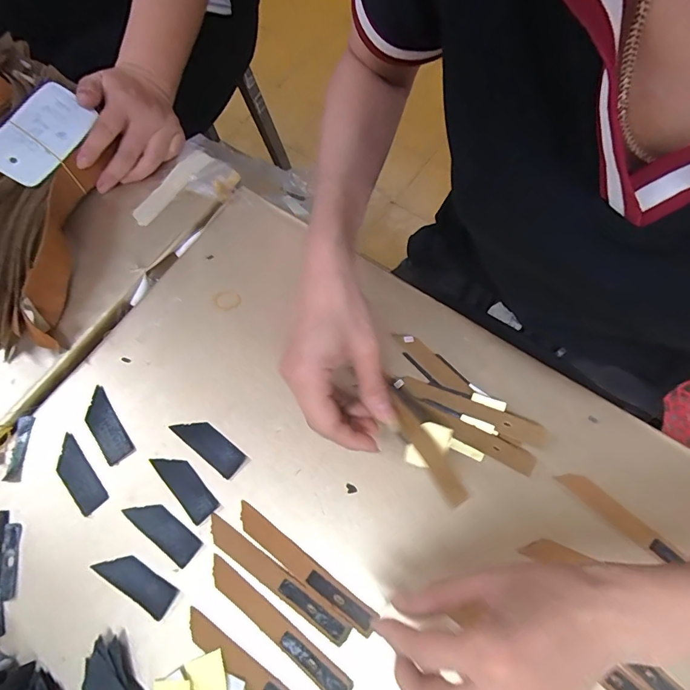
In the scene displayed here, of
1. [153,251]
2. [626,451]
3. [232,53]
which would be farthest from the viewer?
[232,53]

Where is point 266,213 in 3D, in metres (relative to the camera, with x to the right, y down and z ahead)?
(-0.078, -0.130, 0.431)

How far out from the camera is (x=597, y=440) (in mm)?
348

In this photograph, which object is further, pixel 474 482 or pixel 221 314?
pixel 221 314

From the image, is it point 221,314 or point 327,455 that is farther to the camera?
point 221,314

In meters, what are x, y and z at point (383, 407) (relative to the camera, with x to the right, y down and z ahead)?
(0.027, 0.044, 0.308)

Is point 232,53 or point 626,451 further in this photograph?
point 232,53

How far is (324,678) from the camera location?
0.971ft

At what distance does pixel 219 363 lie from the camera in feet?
1.251

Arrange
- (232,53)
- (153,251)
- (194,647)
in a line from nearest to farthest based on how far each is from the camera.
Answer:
(194,647) < (153,251) < (232,53)

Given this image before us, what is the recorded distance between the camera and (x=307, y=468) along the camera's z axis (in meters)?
0.348

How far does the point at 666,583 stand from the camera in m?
0.232

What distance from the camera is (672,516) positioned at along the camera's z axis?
0.325m

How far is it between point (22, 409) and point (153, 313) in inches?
5.29

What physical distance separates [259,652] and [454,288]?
32.9 cm

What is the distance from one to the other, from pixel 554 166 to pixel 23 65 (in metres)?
0.571

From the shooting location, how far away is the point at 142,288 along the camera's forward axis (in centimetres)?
41.4

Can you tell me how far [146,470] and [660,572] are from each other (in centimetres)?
35.4

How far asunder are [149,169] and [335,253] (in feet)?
0.895

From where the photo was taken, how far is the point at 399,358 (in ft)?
1.230

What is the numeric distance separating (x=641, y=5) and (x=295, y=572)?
365 millimetres

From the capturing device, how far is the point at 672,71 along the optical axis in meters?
0.167

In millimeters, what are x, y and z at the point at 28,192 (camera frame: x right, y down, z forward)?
(-281, -136, 387)
